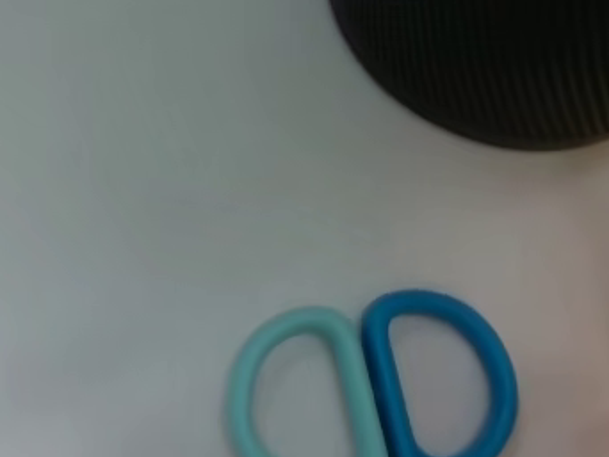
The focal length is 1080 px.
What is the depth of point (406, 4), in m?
0.193
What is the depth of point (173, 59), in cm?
21.4
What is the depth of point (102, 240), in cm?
20.2
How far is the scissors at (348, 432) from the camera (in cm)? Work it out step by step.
Actual size ≈ 5.0 cm
Endpoints: (228, 432), (510, 432)
Size in pixels = 510 - 228 = 282 px
Distance from the camera = focal length · actual size / size in pixels = 1080 · 5.0 / 282 = 19.1 cm
